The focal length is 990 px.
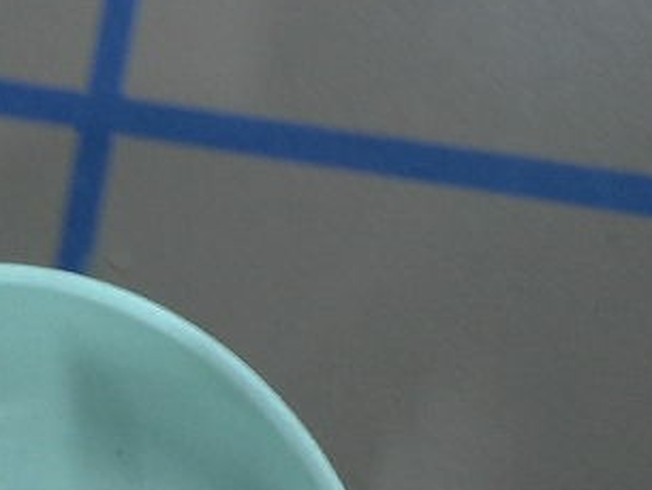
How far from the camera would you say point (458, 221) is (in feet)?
0.825

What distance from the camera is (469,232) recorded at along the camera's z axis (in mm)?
251

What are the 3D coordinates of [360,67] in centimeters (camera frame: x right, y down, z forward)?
(0.9, -4.7, 25.8)

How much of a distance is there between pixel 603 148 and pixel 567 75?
2.1cm

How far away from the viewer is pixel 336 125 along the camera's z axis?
0.257m

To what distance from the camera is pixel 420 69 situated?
0.840ft

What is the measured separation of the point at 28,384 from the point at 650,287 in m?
0.147

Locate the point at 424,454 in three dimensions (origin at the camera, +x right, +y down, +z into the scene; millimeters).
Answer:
(24, 51, 247)

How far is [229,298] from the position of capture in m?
0.256

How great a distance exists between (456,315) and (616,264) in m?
0.041

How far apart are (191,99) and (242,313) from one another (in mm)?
59

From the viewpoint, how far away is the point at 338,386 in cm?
25.1

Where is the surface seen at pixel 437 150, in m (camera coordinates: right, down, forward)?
(0.029, -0.024, 0.254)

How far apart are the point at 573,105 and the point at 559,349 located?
0.201ft

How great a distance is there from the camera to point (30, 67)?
268 millimetres

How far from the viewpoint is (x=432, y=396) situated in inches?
9.78

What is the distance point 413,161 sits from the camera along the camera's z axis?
10.01 inches

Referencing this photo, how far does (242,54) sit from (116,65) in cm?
3.5
